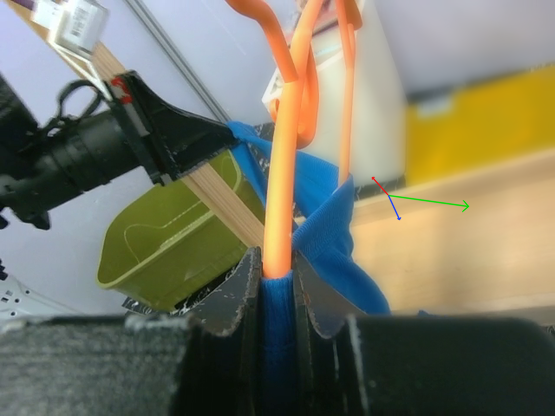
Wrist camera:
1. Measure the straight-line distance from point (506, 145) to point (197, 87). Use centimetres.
Just about 88.9 centimetres.
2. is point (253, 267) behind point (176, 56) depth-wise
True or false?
False
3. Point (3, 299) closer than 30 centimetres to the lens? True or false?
False
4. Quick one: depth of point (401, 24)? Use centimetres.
Maybe 72.8 centimetres.
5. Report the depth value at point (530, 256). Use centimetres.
Around 45.6 centimetres.
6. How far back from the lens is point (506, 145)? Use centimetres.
59.5 centimetres from the camera.
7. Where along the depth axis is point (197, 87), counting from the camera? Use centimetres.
Somewhere near 110.0 centimetres.
